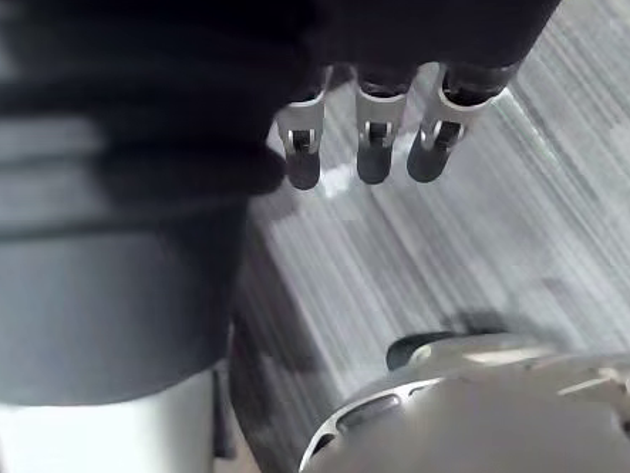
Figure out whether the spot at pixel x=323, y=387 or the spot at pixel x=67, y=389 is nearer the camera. the spot at pixel x=67, y=389
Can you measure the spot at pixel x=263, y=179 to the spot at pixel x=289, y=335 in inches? 22.1 inches
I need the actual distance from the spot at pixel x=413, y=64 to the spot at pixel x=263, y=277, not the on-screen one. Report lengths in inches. 22.0 inches
